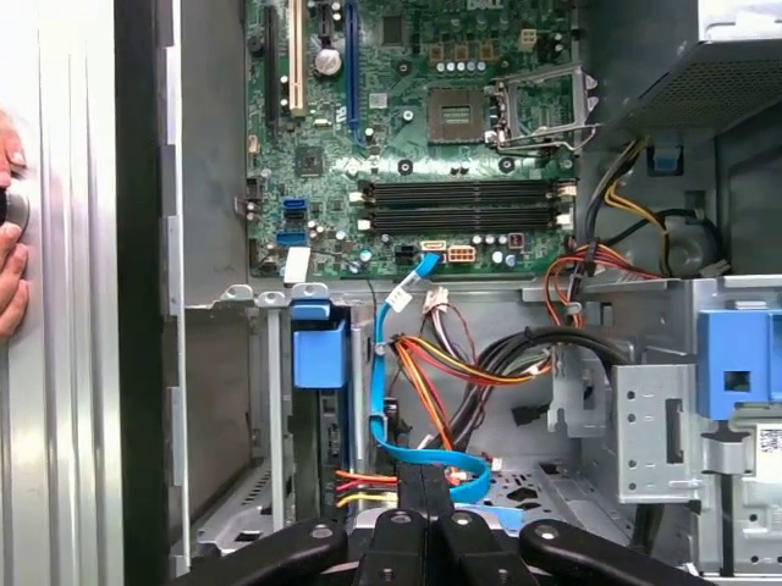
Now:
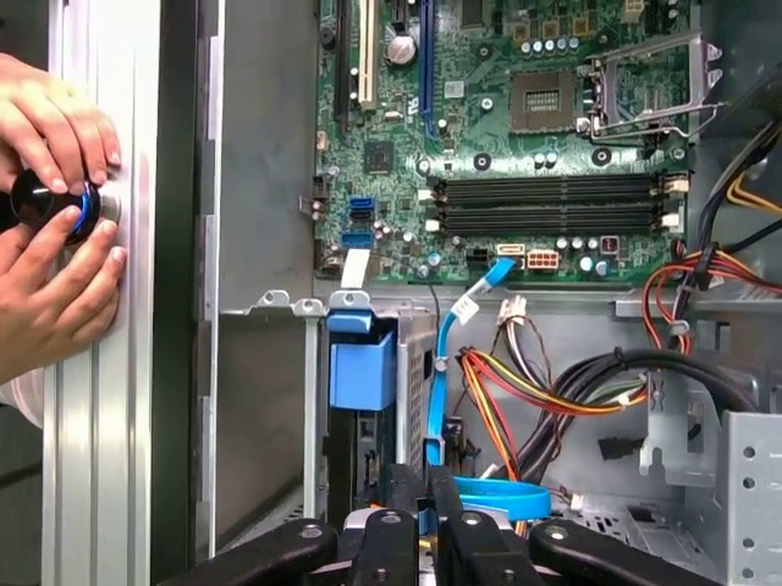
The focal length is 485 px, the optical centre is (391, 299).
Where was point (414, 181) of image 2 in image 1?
[344, 184]
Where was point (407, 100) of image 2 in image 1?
[335, 109]
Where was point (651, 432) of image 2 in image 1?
[556, 396]
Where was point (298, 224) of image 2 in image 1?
[234, 224]
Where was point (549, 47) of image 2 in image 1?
[460, 68]
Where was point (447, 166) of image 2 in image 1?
[374, 171]
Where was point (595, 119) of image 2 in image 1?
[501, 132]
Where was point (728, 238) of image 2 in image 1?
[606, 234]
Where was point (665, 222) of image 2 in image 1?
[559, 221]
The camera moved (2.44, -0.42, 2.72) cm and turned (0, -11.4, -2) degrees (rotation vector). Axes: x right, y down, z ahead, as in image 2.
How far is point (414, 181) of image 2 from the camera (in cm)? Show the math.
In image 1: (344, 184)
Lens distortion: small
Corrected for the turn = (344, 184) rotated by (0, 11.4, 2) degrees = (445, 184)
Disparity in x = 445 - 414 = 31 px
Pixels from centre = 445 - 391 = 54 px
Depth = (focal length · move right - pixels from centre · move ahead) / disparity = (485 · 2.44 - 54 · 2.72) / 31 = (1183.4 - 146.88) / 31 = 1036.52 / 31 = 33.4 cm
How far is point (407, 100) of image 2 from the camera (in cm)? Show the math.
In image 1: (335, 109)
Lens distortion: small
Corrected for the turn = (335, 109) rotated by (0, 11.4, 2) degrees = (438, 109)
Disparity in x = 438 - 407 = 31 px
Pixels from centre = 438 - 391 = 47 px
Depth = (focal length · move right - pixels from centre · move ahead) / disparity = (485 · 2.44 - 47 · 2.72) / 31 = (1183.4 - 127.84) / 31 = 1055.56 / 31 = 34.1 cm
